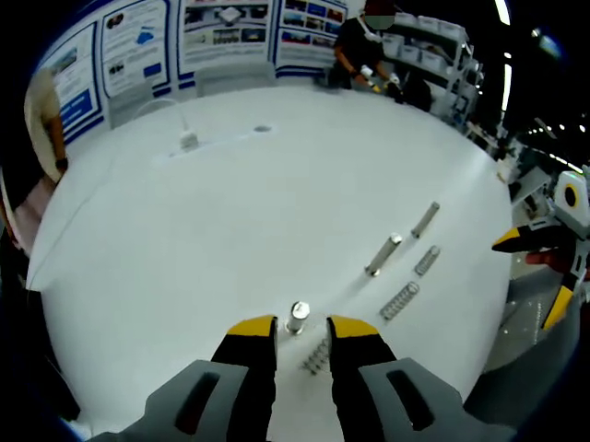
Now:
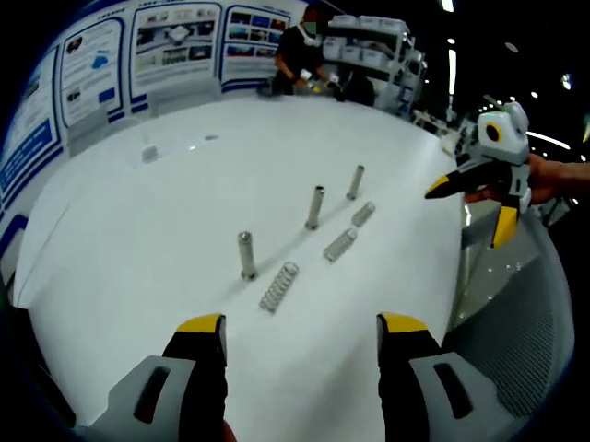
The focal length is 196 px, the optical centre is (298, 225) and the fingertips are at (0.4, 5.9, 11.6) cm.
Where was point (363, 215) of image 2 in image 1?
[427, 262]
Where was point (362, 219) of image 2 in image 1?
[425, 266]
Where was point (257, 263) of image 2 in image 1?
[304, 314]
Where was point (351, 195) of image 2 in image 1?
[416, 233]
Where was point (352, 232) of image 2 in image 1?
[414, 286]
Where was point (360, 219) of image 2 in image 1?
[423, 266]
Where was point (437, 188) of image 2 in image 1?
[505, 241]
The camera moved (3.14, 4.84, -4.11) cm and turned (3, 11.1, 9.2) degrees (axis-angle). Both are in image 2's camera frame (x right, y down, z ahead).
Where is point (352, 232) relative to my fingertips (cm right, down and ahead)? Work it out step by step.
Match in image 1: (414, 286)
Lens distortion: too large to triangulate
Depth ≈ 23.5 cm
Right of the camera ≈ 6.7 cm
Down from the camera ≈ 0.9 cm
Offset = (right, down, depth) − fingertips = (6.7, 0.9, 23.5) − (0.4, 5.9, 11.6) = (6.3, -5.0, 11.9) cm
Would the fingertips close on that exact spot? no
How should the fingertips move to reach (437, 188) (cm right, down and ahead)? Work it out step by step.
Match in image 1: (505, 241)
Lens distortion: too large to triangulate
Depth ≈ 22.6 cm
Right of the camera ≈ 20.0 cm
Down from the camera ≈ -5.4 cm
Offset = (right, down, depth) − fingertips = (20.0, -5.4, 22.6) − (0.4, 5.9, 11.6) = (19.6, -11.3, 11.0) cm
Would the fingertips close on that exact spot? no
